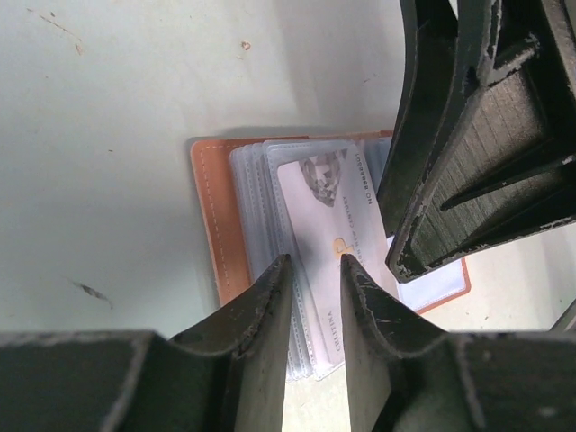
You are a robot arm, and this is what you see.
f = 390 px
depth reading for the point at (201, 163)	0.155 metres
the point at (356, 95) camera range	0.206 metres
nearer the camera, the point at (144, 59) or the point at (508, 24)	the point at (508, 24)
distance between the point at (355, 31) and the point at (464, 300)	0.182 metres
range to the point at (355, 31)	0.209 metres
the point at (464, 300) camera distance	0.249 metres
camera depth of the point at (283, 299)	0.117 metres
